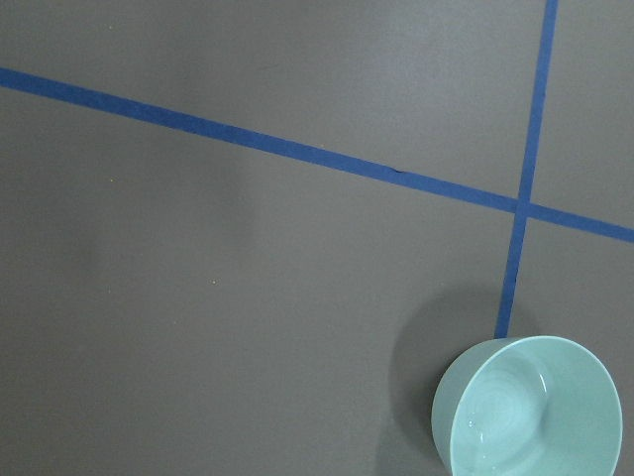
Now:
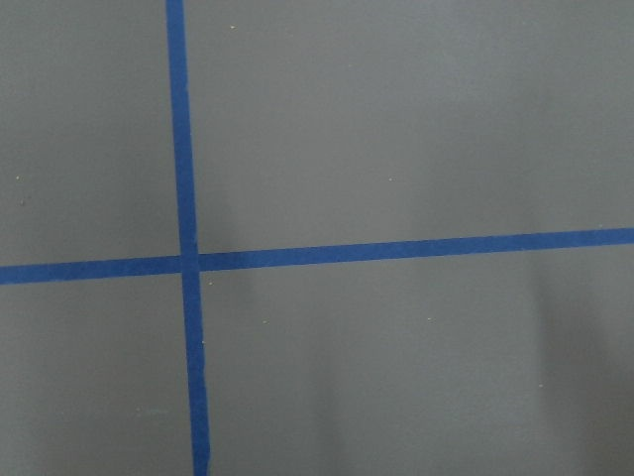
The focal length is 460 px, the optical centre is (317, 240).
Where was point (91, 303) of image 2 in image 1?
out of view
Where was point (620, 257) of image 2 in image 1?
[308, 175]
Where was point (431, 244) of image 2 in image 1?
[114, 102]
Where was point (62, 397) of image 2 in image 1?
out of view
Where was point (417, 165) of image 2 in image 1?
[121, 20]
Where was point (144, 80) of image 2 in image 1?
out of view
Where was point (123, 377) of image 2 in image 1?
out of view
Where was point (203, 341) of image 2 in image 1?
out of view
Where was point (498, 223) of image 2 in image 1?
[192, 104]
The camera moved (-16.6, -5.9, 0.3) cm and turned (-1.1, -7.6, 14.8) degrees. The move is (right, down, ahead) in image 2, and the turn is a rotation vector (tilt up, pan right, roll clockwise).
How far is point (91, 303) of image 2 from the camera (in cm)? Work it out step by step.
Match in image 1: out of view, so can't triangulate
Depth ≈ 25.5 cm
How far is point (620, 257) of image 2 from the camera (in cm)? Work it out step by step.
Match in image 1: (308, 175)
Lens distortion: small
Corrected for the turn = (308, 175) rotated by (1.1, 7.6, -14.8) degrees = (351, 162)
Disparity in x = 351 − 620 = -269 px
Pixels from centre = 351 − 317 = 34 px
Depth = (focal length × move right − pixels from centre × move ahead) / disparity = (460 × (-16.6) − 34 × 0.3) / (-269) = (-7636 − 10.2) / (-269) = -7646.2 / (-269) = 28.4 cm
